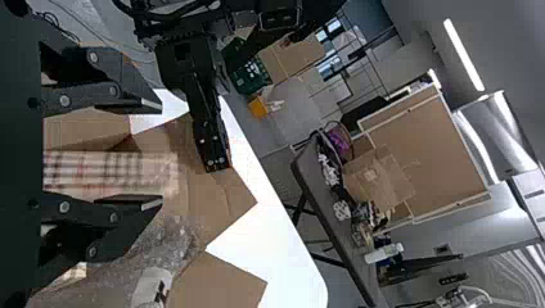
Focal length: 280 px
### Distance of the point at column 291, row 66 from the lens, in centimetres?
I'd estimate 298 centimetres.

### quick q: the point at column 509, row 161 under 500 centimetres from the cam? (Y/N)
Y

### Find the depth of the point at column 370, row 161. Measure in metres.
Close to 1.66 metres.

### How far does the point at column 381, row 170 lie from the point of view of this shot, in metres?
Around 1.63 metres.

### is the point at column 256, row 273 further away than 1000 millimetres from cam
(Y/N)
N

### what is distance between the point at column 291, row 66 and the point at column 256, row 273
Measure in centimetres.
My estimate is 272 centimetres.

